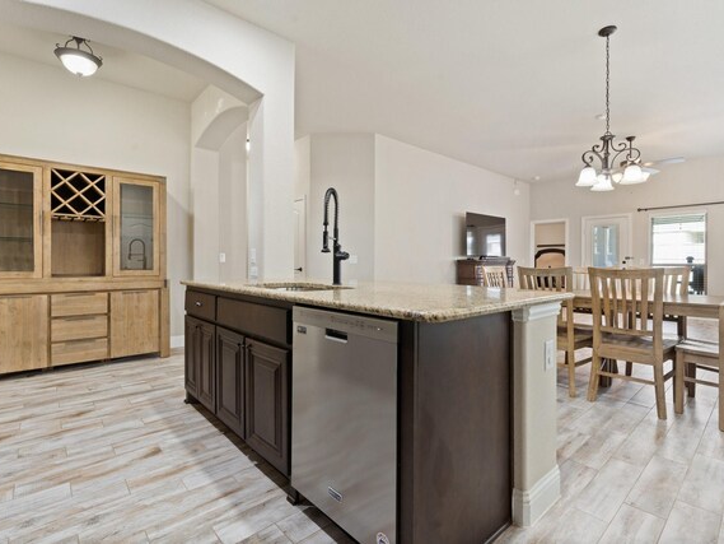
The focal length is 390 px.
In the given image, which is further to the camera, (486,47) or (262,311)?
(486,47)

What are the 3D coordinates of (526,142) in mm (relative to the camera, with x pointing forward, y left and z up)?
(5807, -2468, 1950)

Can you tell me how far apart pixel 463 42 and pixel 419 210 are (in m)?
3.09

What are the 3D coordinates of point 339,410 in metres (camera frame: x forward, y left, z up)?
(1.41, 0.08, -0.50)

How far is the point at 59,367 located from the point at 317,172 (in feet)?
12.4

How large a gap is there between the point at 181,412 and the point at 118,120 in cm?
331

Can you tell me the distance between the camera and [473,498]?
4.49ft

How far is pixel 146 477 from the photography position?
1.94 meters

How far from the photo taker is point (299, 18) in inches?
113

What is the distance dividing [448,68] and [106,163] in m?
3.65

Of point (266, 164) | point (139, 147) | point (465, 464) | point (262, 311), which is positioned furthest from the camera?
point (139, 147)

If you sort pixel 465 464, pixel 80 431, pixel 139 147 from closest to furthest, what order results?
pixel 465 464 < pixel 80 431 < pixel 139 147

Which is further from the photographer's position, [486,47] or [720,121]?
[720,121]

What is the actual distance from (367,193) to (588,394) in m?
3.65

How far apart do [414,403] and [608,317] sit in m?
2.31

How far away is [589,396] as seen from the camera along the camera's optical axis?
287cm

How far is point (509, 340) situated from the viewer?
153 centimetres

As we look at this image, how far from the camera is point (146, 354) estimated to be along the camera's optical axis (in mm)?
4278

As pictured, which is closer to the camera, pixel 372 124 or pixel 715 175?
pixel 372 124

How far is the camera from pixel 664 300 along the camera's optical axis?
2.80 meters

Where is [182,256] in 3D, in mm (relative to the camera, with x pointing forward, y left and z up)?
(4701, 2151, 184)

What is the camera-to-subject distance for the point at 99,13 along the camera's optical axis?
229cm

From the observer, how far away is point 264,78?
302cm
